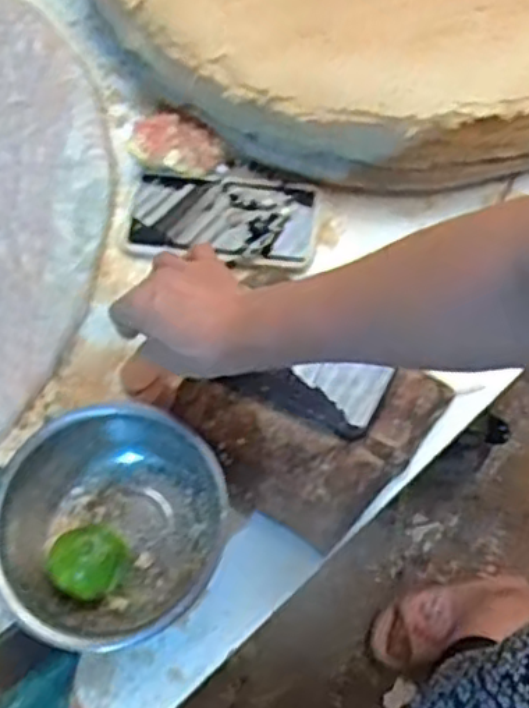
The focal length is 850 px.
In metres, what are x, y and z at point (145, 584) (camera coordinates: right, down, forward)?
(-0.087, 0.170, 0.642)

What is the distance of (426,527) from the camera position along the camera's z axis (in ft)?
4.260

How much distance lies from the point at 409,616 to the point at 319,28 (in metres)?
0.847

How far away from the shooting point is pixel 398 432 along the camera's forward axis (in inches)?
25.81

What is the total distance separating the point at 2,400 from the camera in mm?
686

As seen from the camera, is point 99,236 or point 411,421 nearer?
point 411,421

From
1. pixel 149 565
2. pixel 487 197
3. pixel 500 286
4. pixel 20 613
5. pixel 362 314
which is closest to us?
pixel 500 286

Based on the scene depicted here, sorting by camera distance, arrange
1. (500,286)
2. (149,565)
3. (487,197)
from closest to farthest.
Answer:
(500,286) → (149,565) → (487,197)

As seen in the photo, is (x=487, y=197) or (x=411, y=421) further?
(x=487, y=197)

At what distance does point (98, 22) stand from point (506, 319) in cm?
60.8

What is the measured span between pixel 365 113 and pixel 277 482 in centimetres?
29.6

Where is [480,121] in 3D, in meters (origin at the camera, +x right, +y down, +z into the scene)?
(0.172, -0.184, 0.655)

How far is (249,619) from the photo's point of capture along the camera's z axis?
627 millimetres

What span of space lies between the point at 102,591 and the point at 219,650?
94 mm

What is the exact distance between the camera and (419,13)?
0.691 m

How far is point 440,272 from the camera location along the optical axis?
0.404m

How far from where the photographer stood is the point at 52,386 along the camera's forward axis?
2.301 feet

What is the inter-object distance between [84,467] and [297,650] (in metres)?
0.693

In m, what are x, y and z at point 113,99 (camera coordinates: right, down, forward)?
(-0.139, -0.238, 0.798)

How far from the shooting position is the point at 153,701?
0.617 m

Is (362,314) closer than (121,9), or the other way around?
(362,314)

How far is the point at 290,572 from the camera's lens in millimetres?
628

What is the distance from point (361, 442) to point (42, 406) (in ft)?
0.843
